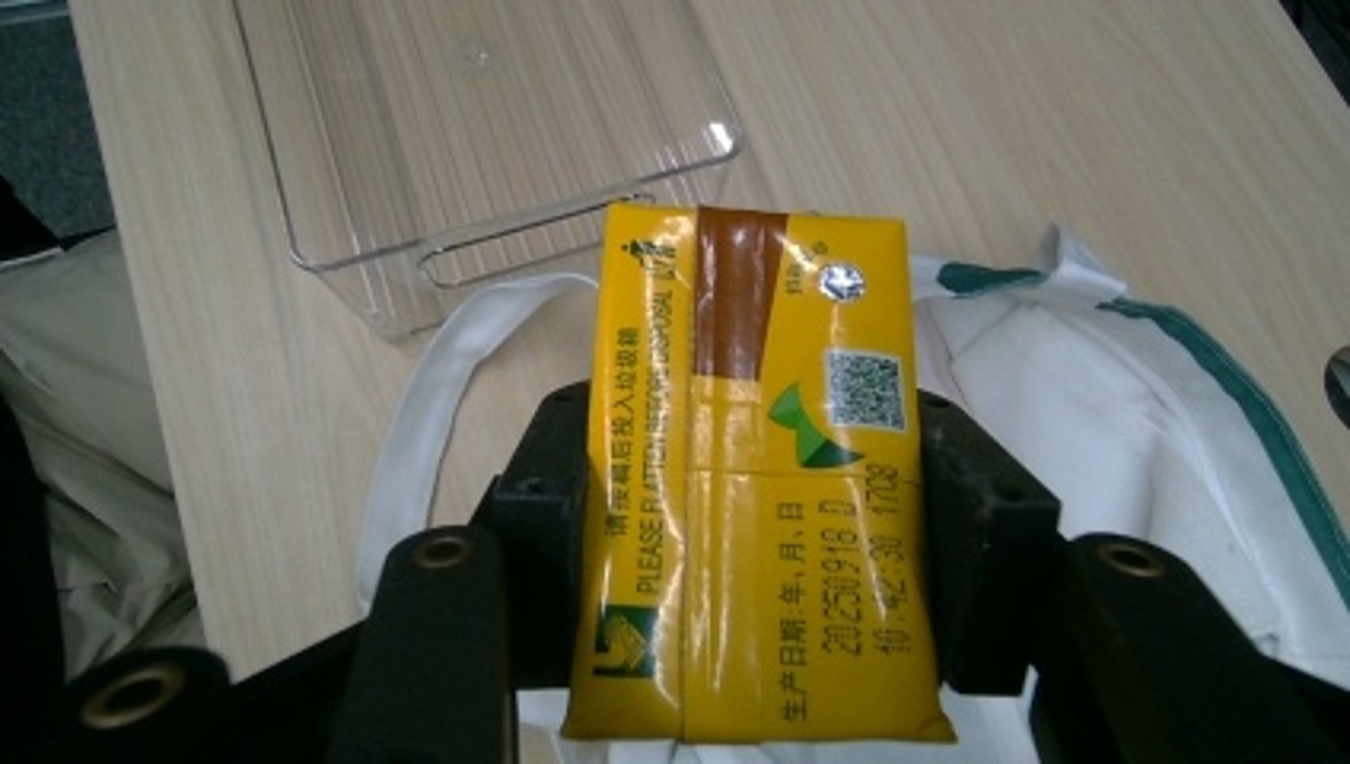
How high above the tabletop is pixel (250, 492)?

Approximately 0.0 in

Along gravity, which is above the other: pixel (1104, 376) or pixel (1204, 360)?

Pixel (1204, 360)

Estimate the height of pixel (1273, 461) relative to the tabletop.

Approximately 2.7 in

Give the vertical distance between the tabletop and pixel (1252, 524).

Approximately 2.4 in

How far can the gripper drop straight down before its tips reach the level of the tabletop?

Approximately 7.0 in

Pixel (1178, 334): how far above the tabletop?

Approximately 2.9 in

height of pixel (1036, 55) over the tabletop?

Approximately 0.0 in

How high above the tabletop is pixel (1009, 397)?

Approximately 1.4 in

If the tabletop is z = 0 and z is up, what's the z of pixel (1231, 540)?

Approximately 2.5 in

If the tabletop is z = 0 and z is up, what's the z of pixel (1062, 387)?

Approximately 1.8 in

